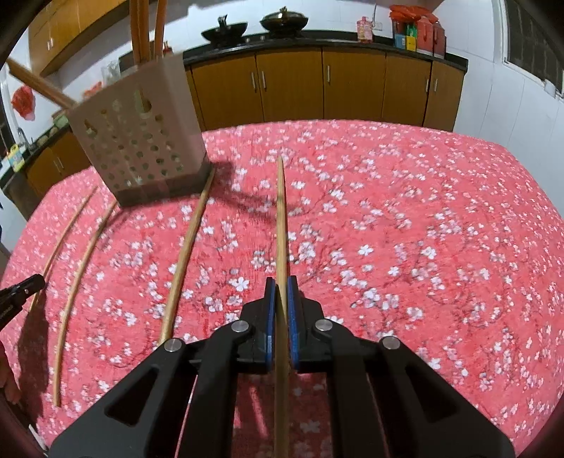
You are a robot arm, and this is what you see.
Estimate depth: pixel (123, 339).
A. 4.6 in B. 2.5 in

A. 4.6 in

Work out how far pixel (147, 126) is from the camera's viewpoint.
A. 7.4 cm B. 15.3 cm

B. 15.3 cm

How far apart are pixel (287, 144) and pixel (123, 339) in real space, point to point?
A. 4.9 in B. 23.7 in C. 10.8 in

C. 10.8 in

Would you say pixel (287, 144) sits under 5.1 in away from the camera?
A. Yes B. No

B. No

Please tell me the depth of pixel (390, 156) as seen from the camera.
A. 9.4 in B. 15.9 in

A. 9.4 in

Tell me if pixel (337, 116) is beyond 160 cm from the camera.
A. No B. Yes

A. No

